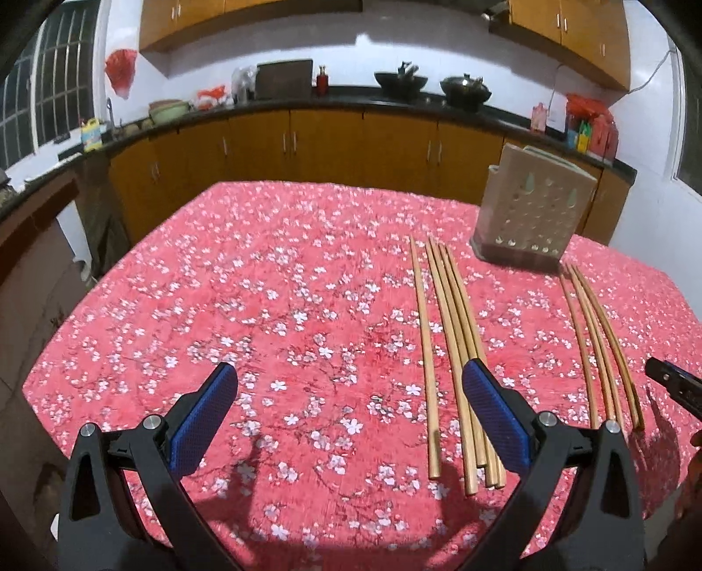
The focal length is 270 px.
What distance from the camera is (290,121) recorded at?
1.202m

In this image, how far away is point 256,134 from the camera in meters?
1.253

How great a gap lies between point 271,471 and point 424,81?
1.710m

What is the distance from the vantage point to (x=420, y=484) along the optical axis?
12.2cm

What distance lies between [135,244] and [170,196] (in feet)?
1.301

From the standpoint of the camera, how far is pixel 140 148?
3.184ft

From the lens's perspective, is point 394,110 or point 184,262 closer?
point 184,262

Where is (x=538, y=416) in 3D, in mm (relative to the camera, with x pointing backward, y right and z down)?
(-63, 60, 42)

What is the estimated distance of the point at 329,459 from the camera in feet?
0.442

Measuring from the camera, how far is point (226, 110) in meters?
1.166

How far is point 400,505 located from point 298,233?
296 mm

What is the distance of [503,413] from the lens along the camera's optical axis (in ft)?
0.242

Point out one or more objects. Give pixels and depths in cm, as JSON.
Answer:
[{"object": "red flowered tablecloth", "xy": [285, 307], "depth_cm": 22.8}, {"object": "counter", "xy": [335, 101], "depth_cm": 112.9}, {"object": "beige perforated utensil holder", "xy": [531, 211], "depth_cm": 24.9}]

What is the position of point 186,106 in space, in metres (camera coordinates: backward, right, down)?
(-1.447, -1.258, -1.371)

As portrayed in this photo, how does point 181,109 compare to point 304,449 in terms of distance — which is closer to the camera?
point 304,449

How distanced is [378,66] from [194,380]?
6.501ft

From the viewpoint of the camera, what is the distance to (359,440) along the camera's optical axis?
0.475 feet

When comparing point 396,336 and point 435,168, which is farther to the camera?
point 435,168
